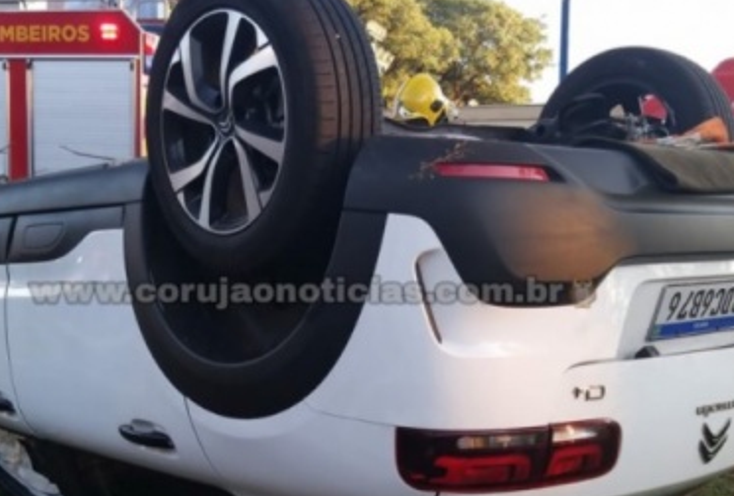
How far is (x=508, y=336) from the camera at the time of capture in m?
2.15

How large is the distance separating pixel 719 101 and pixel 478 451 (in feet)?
5.85

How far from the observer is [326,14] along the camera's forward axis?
91.7 inches

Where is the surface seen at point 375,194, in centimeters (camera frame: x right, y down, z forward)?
(2, -11, 218)

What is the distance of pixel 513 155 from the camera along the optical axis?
7.25 feet

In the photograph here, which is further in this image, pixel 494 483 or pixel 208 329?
pixel 208 329

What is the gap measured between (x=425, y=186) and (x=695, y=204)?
0.73 metres

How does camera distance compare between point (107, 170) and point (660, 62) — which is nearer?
point (107, 170)

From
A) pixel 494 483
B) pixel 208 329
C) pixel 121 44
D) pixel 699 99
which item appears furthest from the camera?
pixel 121 44

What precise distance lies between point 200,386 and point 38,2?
10.2 m

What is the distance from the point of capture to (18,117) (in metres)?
11.0

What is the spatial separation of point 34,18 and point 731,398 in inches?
388

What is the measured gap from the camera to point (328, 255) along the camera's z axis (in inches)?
93.3

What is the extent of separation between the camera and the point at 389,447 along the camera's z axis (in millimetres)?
2158

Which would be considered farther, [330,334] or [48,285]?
[48,285]

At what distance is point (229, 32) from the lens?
97.5 inches

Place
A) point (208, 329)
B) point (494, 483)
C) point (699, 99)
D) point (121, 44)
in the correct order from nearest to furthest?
point (494, 483), point (208, 329), point (699, 99), point (121, 44)

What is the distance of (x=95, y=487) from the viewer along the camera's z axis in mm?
3020

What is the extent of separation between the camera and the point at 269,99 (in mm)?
2429

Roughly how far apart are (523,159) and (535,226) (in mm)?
163

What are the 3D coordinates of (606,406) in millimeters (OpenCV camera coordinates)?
(522, 345, 2263)

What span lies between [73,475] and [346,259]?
1.37 m

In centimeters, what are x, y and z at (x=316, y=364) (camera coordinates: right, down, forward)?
(-11, 25, 224)
